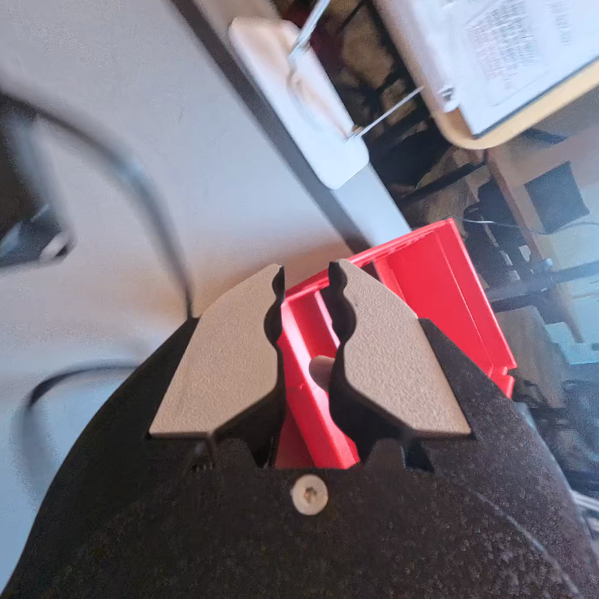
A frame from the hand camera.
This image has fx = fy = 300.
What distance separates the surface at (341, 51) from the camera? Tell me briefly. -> Roughly 165.2 centimetres from the viewpoint.
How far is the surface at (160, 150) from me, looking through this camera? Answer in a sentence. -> It's about 23.9 centimetres away.
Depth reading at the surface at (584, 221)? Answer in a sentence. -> It's 363.5 centimetres away.
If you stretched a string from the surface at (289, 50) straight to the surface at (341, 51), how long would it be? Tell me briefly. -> approx 168.5 centimetres
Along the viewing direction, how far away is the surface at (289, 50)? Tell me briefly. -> Roughly 40.1 centimetres from the viewpoint.
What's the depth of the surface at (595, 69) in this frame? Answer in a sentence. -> The depth is 26.5 centimetres.
